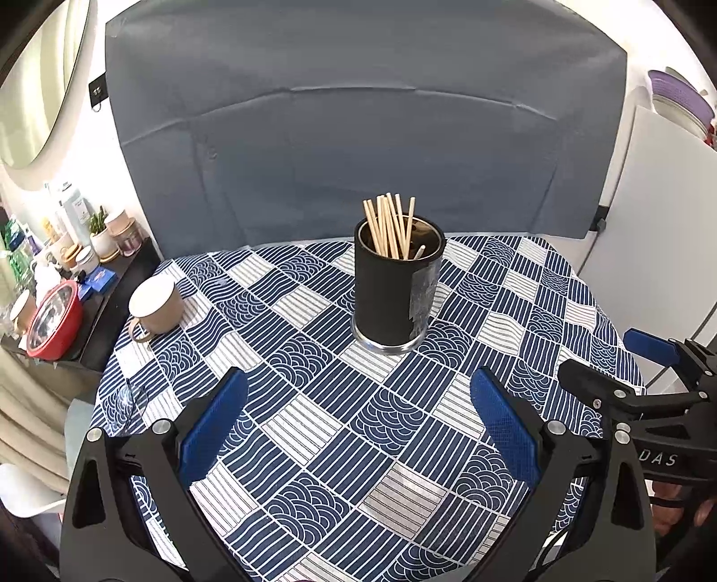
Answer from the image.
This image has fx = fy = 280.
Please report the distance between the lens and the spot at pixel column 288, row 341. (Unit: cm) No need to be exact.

roughly 40 centimetres

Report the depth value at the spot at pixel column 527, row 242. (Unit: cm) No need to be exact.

roughly 58 centimetres

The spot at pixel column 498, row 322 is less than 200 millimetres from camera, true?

no

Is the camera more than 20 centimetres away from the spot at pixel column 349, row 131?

yes

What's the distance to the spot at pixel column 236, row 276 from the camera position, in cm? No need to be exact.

roughly 50 centimetres

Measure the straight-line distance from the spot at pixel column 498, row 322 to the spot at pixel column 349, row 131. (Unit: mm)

roughly 411 millimetres

